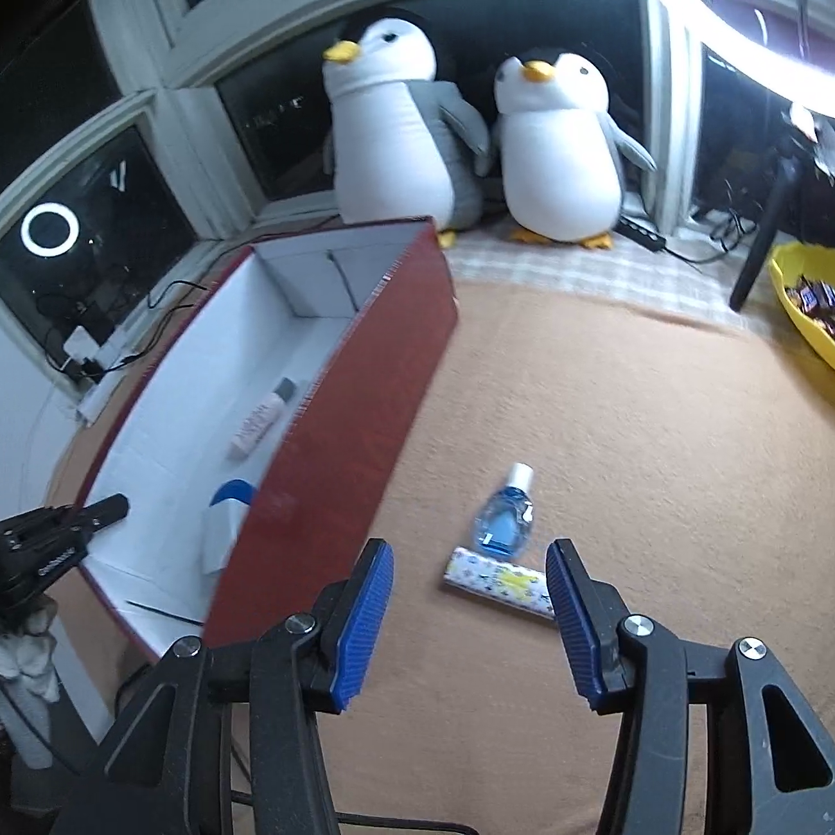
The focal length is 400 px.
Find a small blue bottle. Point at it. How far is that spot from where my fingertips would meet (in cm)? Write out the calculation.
Where the fingertips would meet: at (471, 556), depth ≈ 12.9 cm
Small blue bottle: at (503, 523), depth ≈ 22.2 cm
Ahead = object depth - fingertip depth = 22.2 - 12.9 = 9.3 cm
Right of the fingertips ≈ 1.9 cm
Down from the fingertips ≈ 0.7 cm
Straight-line distance = √(ahead² + right² + down²) = √(9.3² + 1.9² + 0.7²) = 9.5 cm
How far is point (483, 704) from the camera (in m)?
0.18
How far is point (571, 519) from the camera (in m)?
0.23
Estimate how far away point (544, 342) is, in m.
0.30
